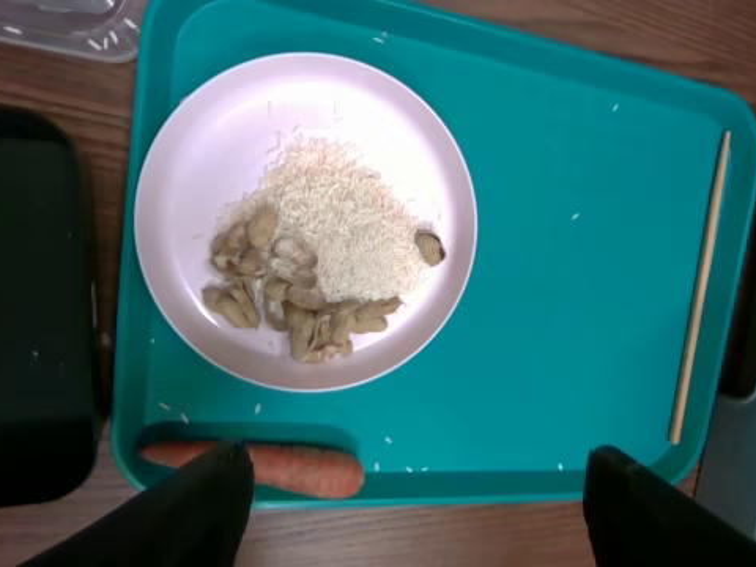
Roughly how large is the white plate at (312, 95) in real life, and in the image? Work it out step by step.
Real span ≈ 18.6 cm
Edges: (134, 222), (476, 222)
Span in the image = 476 - 134 = 342 px
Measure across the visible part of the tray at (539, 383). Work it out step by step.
Real span ≈ 41.4 cm
Edges: (123, 241), (738, 280)
Span in the image = sqrt((738 - 123)^2 + (280 - 241)^2) = 616 px
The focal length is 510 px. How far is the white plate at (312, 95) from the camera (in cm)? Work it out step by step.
Depth = focal length * real span / span in the image = 510 * 18.6 / 342 = 27.7 cm
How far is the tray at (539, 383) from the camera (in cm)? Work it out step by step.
Depth = focal length * real span / span in the image = 510 * 41.4 / 616 = 34.3 cm
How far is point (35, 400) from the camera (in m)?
0.271
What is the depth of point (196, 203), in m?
0.275
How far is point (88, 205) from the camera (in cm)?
26.8
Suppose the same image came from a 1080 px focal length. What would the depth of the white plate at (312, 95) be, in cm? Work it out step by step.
Depth = focal length * real span / span in the image = 1080 * 18.6 / 342 = 58.7 cm
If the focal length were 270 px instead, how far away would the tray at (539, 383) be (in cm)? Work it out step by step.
Depth = focal length * real span / span in the image = 270 * 41.4 / 616 = 18.1 cm
